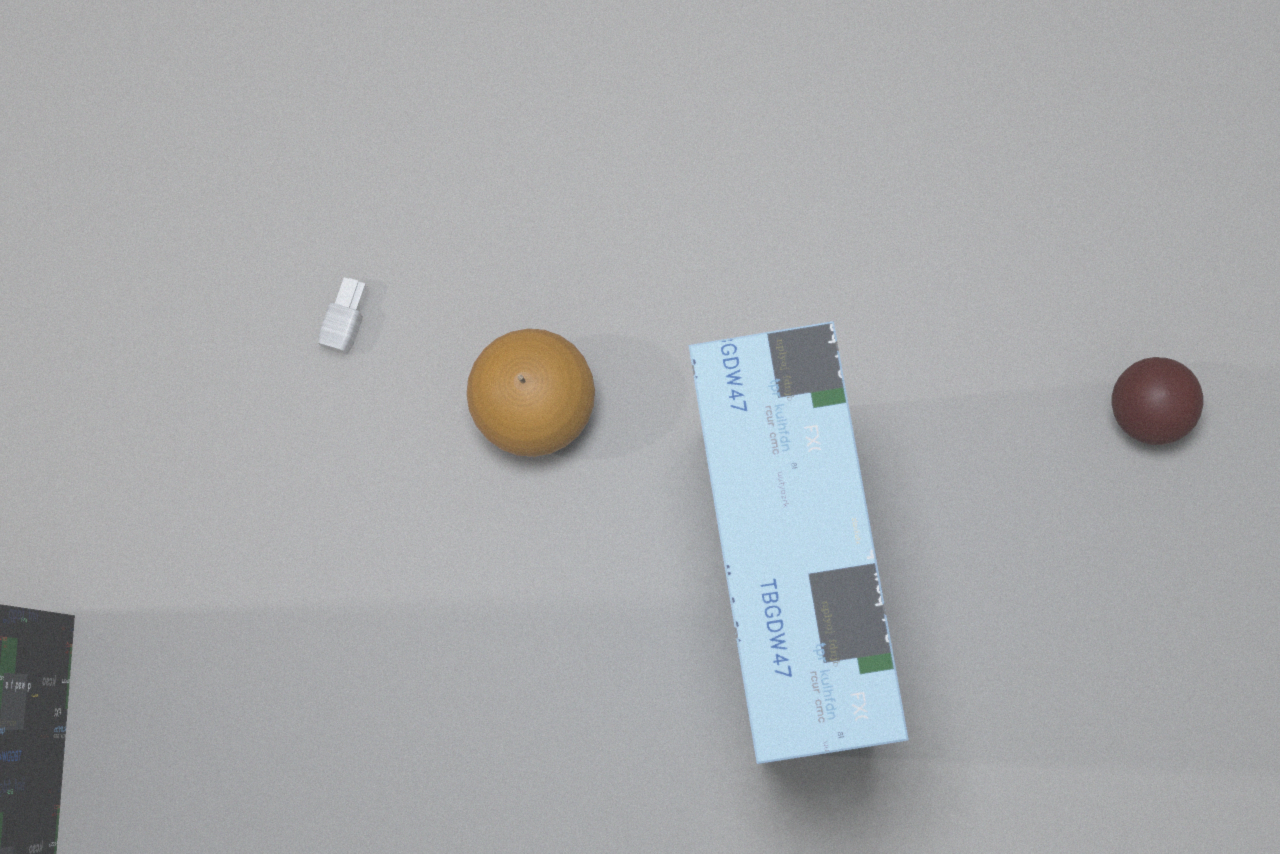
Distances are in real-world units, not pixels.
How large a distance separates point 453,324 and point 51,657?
0.258 metres

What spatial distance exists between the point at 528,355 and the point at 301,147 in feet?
0.620

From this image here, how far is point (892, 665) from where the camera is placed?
64.8 centimetres

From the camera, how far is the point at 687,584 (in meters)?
0.855

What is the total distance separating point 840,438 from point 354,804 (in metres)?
0.339

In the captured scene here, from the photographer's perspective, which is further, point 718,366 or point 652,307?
point 652,307

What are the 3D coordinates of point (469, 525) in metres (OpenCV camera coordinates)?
(-0.086, 0.050, 0.867)

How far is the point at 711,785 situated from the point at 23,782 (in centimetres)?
32.8

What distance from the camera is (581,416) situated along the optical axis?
832 millimetres

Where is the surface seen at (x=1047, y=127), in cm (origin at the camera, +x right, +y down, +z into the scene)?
(20.9, -15.4, 88.2)

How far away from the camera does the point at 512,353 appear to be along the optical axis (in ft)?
2.702

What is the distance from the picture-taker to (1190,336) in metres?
0.859

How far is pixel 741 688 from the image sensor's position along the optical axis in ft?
2.772

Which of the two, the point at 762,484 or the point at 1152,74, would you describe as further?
the point at 1152,74

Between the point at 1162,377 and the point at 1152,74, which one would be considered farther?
the point at 1152,74

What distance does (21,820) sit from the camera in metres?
0.811

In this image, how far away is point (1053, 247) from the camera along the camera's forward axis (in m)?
0.871
